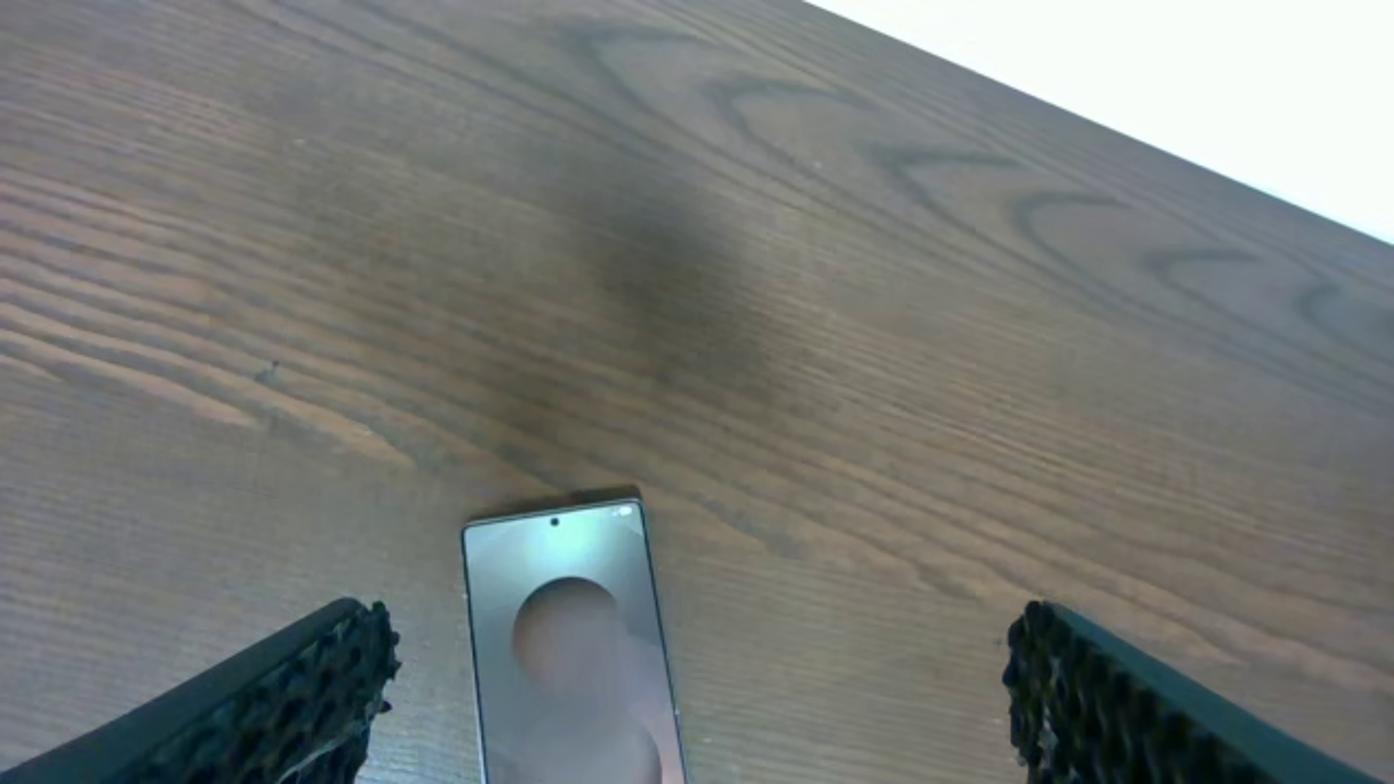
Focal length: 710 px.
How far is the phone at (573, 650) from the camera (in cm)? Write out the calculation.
Actual size ≈ 7.5 cm
Endpoints: (475, 664), (663, 638)
Apparent size = √((663 − 475)² + (664 − 638)²) = 190 px
Distance = focal length × actual size / apparent size = 710 × 7.5 / 190 = 28.0 cm
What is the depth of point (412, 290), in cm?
32.1
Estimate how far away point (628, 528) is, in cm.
30.4
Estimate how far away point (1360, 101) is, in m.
0.452
